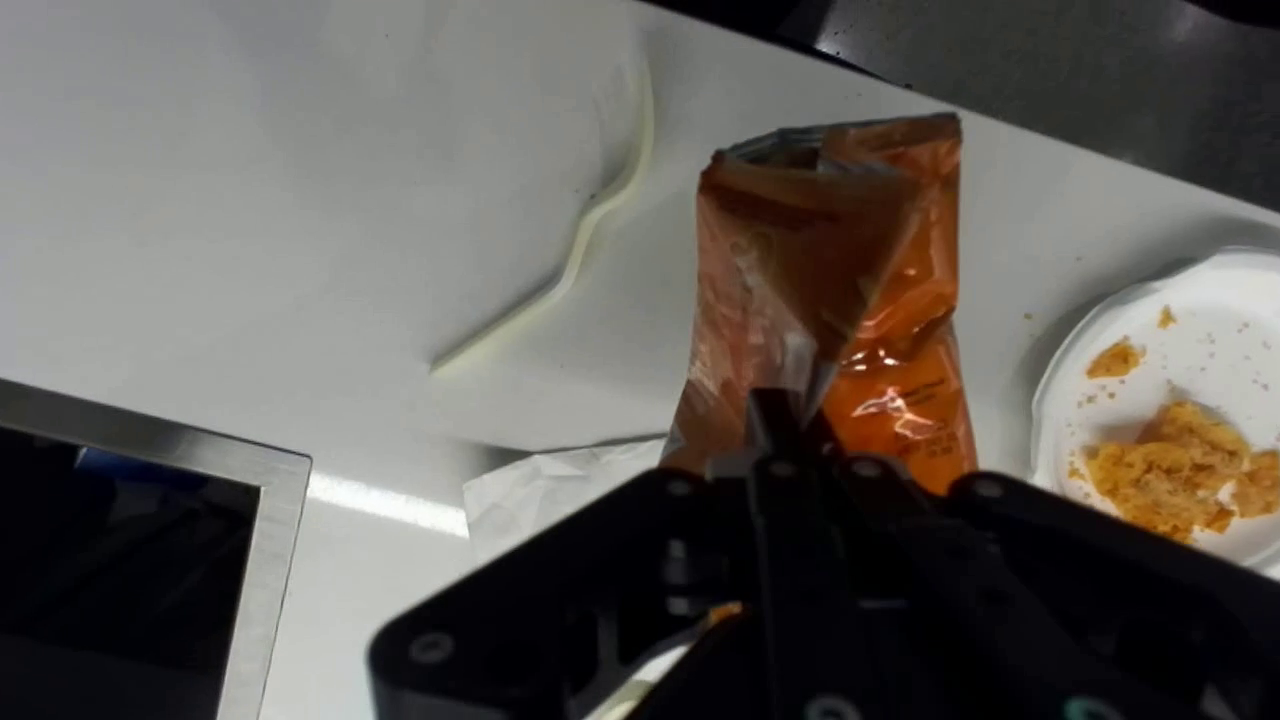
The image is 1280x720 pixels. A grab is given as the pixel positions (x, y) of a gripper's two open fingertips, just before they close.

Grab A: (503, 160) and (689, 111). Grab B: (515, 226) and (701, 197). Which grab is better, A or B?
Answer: B

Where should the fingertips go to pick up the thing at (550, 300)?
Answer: [[538, 226], [609, 282]]

